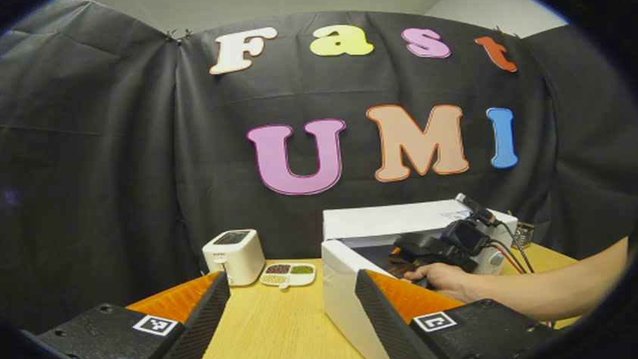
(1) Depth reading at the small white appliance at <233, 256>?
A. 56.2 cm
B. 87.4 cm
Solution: A. 56.2 cm
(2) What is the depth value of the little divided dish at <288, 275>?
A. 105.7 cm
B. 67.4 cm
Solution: B. 67.4 cm
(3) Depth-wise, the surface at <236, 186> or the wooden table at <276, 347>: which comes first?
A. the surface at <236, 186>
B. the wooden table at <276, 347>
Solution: B. the wooden table at <276, 347>
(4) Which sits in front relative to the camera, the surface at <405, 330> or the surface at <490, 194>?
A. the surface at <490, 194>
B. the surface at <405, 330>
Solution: B. the surface at <405, 330>
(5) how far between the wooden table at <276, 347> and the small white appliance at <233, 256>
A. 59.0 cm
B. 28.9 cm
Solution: B. 28.9 cm
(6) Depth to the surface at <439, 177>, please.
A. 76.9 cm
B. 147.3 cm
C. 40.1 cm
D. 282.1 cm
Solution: A. 76.9 cm
